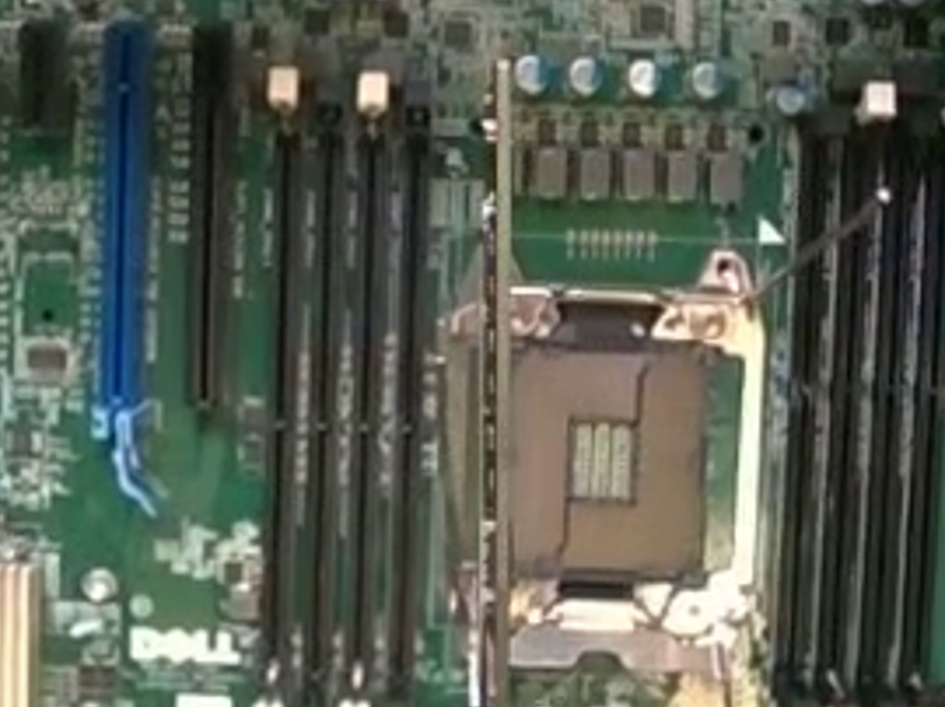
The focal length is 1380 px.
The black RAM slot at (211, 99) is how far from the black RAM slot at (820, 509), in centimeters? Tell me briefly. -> Around 17.7 centimetres.
